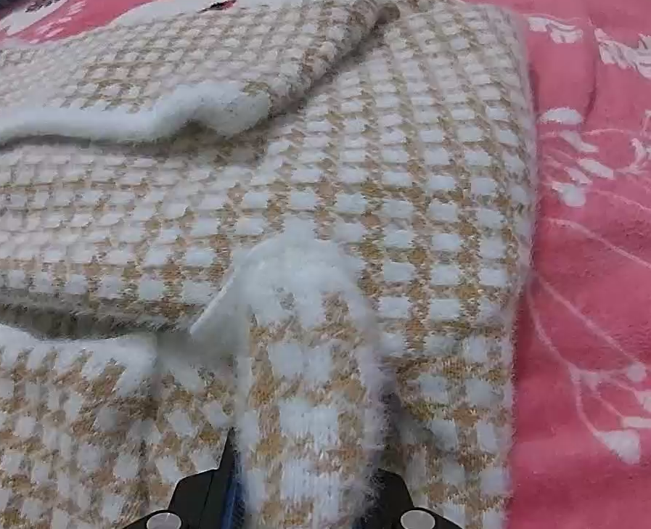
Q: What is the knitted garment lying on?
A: It is lying on a pink fabric with a white plant-like print.
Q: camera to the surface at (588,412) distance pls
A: Approx. 12.2 centimeters.
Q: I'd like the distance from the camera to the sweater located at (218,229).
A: Approx. 12.5 centimeters.
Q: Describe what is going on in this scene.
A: A fuzzy tan and white checked knit garment lies folded on a pink cloth with white printed designs. Black gripper fingers at the bottom of the view are on either side of a raised part of the knit.
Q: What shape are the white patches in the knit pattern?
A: The white patches are roughly square.
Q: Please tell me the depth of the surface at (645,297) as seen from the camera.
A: Approx. 13.8 centimeters.
